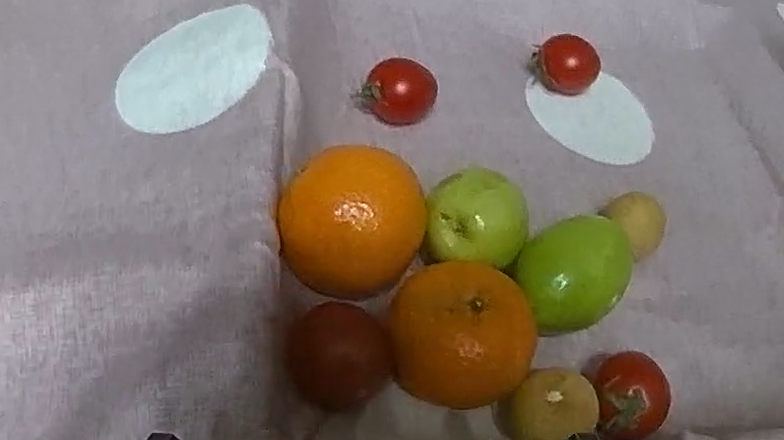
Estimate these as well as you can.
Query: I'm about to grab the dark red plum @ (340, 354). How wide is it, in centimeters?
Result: roughly 3.0 centimeters
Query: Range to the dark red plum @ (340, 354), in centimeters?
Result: The dark red plum @ (340, 354) sits about 16.8 centimeters away.
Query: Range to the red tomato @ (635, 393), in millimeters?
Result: Roughly 176 millimeters from the viewpoint.
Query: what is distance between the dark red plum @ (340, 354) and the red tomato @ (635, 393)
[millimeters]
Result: I get 89 millimeters.
